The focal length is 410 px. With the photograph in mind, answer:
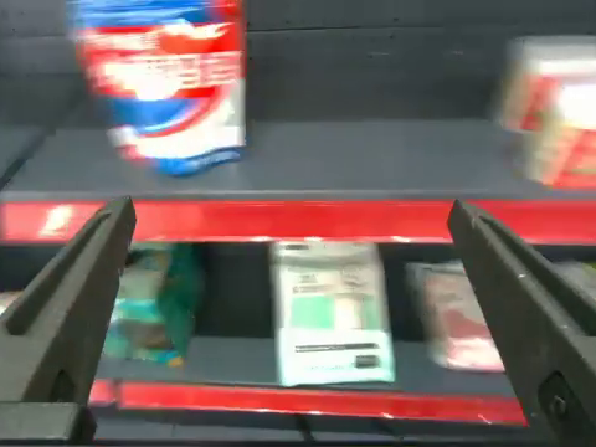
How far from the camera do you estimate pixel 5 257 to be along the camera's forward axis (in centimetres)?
81.1

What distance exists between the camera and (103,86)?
1.230ft

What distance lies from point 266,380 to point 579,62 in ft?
1.836

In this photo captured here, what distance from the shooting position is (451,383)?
654mm

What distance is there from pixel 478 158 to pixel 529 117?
0.080 m

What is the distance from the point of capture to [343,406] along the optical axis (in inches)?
25.03

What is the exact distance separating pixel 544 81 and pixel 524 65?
0.028m

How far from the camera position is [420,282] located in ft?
2.523

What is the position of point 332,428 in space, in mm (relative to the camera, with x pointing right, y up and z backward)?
(80, -475, -940)

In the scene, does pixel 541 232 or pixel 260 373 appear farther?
pixel 260 373

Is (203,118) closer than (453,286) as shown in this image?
Yes

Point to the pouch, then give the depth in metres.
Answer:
(163, 81), 0.354 metres

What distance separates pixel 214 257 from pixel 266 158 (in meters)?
0.444

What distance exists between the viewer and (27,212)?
37.8cm

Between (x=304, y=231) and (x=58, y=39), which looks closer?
(x=304, y=231)

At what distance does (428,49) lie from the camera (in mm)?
588

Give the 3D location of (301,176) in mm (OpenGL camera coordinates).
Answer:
(4, 45, -396)

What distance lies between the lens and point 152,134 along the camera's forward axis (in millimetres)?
380
